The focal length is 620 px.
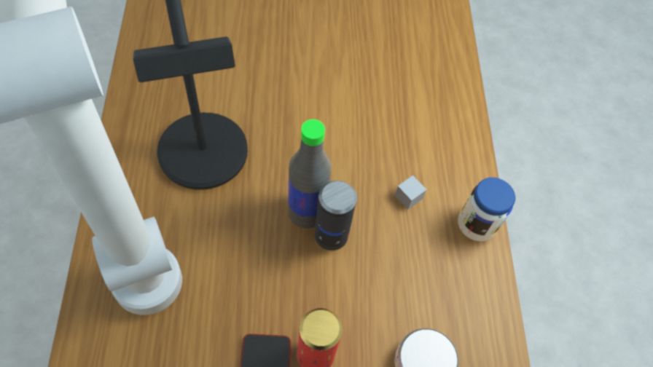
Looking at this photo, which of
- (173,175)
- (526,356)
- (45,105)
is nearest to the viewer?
(45,105)

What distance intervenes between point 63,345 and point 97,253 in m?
0.180

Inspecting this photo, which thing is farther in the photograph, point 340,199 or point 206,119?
point 206,119

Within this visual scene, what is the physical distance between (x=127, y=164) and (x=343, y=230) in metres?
0.382

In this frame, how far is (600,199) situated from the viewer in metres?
1.805

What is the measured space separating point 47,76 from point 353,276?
0.575 m

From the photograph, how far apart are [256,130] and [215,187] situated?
131mm

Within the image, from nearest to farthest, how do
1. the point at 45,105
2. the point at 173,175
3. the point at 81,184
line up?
the point at 45,105
the point at 81,184
the point at 173,175

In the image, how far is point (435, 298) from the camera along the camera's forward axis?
929 mm

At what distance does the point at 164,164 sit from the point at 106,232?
30.7 cm

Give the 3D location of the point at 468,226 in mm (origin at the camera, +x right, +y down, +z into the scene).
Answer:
(220, 66, 954)

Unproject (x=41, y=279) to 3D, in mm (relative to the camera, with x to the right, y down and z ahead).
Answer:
(-726, 246, 1576)

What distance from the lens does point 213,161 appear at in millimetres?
1002

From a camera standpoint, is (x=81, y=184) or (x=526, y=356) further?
(x=526, y=356)

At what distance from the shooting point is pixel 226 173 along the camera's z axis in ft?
3.254

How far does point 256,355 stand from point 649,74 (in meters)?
1.785

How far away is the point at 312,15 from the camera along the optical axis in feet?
3.938

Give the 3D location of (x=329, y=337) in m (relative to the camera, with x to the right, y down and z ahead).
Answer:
(0.003, 0.188, 0.754)

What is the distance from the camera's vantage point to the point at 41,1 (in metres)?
0.520

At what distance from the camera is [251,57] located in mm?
1139

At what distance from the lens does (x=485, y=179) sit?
36.16 inches

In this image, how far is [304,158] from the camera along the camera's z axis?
82.5cm

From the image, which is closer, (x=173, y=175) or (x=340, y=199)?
(x=340, y=199)
